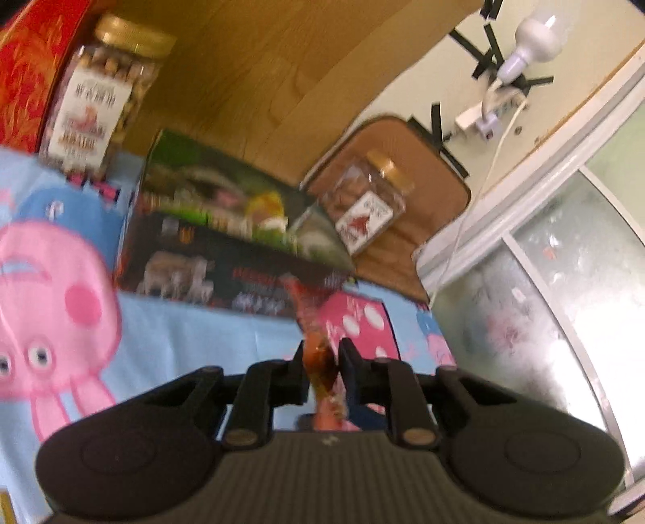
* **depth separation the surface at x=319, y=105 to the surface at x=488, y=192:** 26.4 cm
